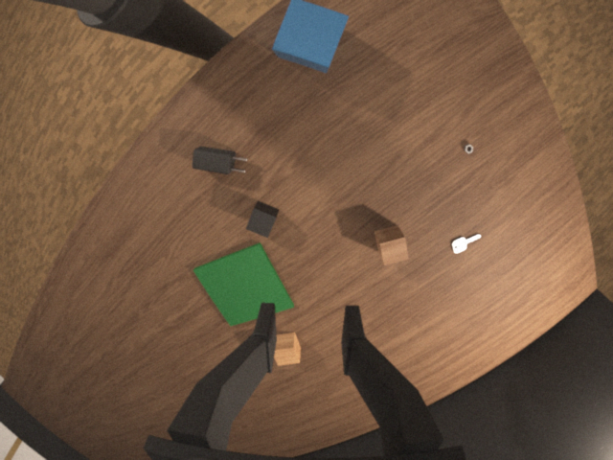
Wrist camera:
From where the picture was taken, the tile @ (243, 284) is about 38.7 centimetres away.
The scene depth at the nut @ (470, 149) is 31.3 centimetres.
From where the picture was taken, the spot at pixel (27, 302) is about 155.8 centimetres away.
Taking depth into account, the spot at pixel (325, 386) and the block @ (262, 218) are 32.3 centimetres apart.
The key @ (463, 242) sits 36.0 centimetres from the camera.
From the look of it, the block @ (262, 218) is 32.9 centimetres from the camera.
The estimated distance from the tile @ (243, 284) to the plug @ (215, 160) is 16.4 centimetres.
Between the plug @ (215, 160) and the spot at pixel (64, 311), the object deeper in the scene is the spot at pixel (64, 311).
